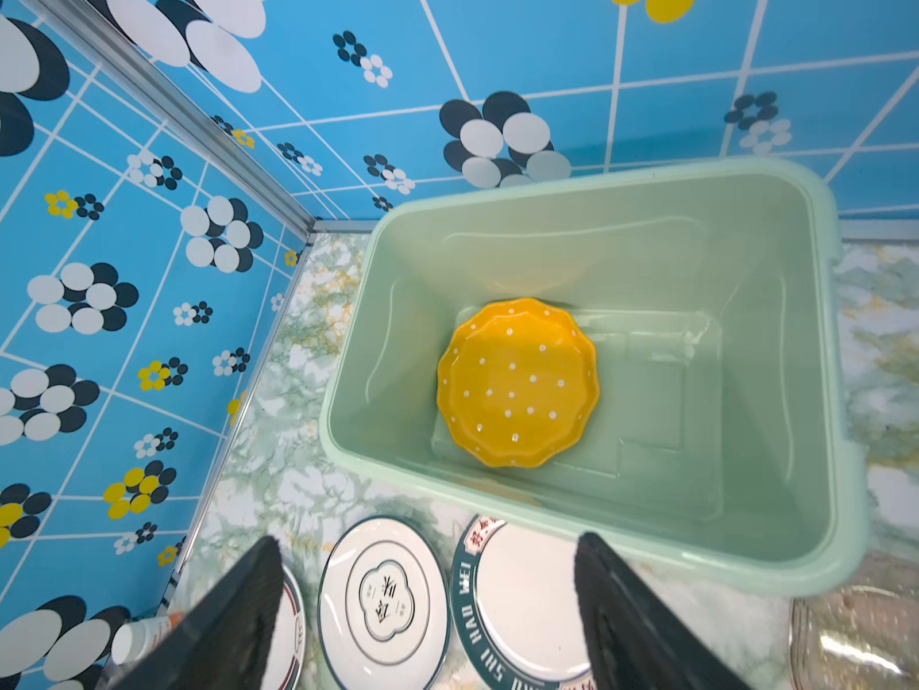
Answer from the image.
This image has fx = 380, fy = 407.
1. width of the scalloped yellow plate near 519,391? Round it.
Approximately 0.19 metres.
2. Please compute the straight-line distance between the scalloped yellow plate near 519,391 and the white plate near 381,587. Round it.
Best guess: 0.28 metres.
